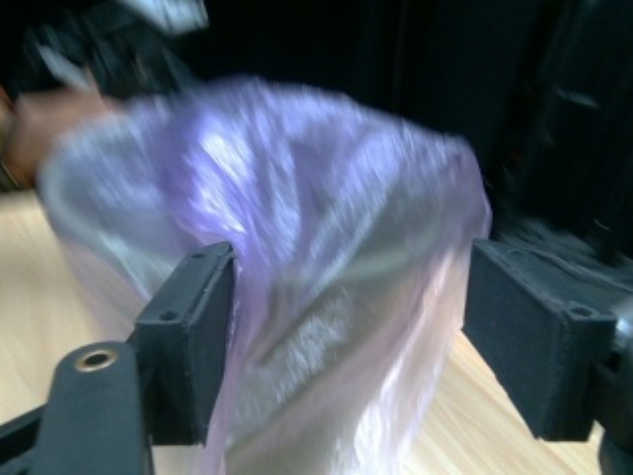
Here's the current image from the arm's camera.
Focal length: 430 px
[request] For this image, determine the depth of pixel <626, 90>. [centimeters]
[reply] 172.8
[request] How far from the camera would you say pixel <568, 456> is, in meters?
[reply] 0.332
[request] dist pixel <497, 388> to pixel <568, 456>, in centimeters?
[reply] 7.0
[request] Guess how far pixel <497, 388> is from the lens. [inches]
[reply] 15.0
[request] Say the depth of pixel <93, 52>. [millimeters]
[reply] 322
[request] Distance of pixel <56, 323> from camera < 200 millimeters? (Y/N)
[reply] N
